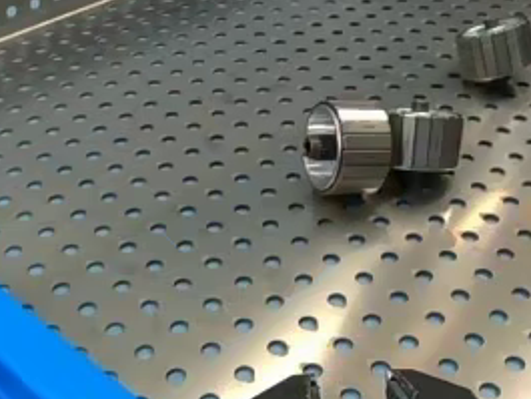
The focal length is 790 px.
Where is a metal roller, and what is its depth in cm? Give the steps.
Pixel: (493, 49)
Endpoints: (488, 20), (503, 78)
Size in the image = √((503 - 488)² + (78 - 20)²) = 60 px
Actual size ≈ 2.8 cm
Depth = focal length · actual size / size in the image = 790 · 2.8 / 60 = 36.9 cm
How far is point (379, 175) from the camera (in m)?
0.291
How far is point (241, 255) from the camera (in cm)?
28.2
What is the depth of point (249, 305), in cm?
26.2
